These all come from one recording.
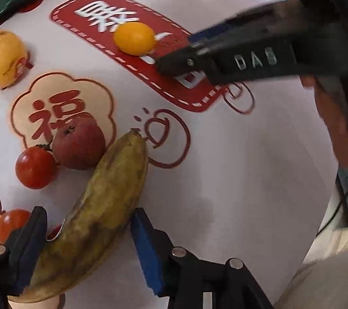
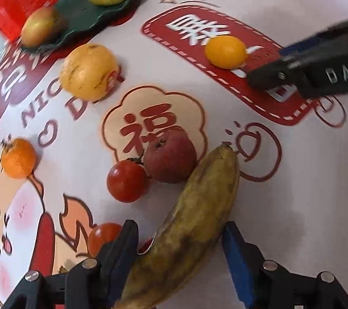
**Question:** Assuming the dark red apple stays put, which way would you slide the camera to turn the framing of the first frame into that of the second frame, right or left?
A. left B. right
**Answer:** A

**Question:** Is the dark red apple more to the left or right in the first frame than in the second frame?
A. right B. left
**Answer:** B

